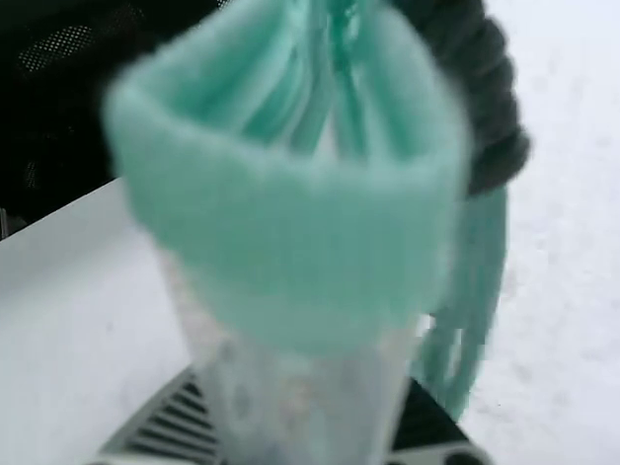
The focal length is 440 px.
> What depth does the camera see the point at 31,129 at? A rough figure will do.
48 centimetres
> What depth does the camera see the point at 611,190 at? A rough figure will do.
32 centimetres
> What depth does the camera see the point at 37,405 at? A rough figure will do.
31 centimetres
> What depth does the camera see the point at 535,29 at? A rough figure will do.
50 centimetres
